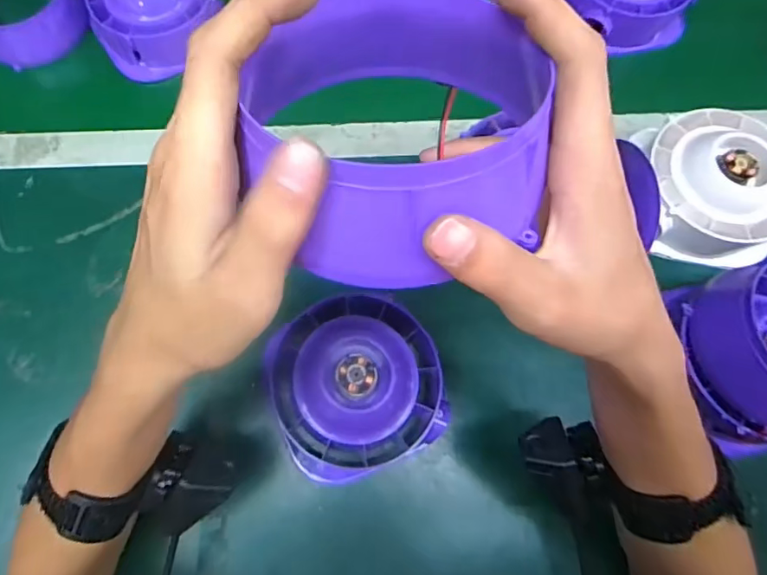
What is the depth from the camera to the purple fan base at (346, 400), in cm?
40.5
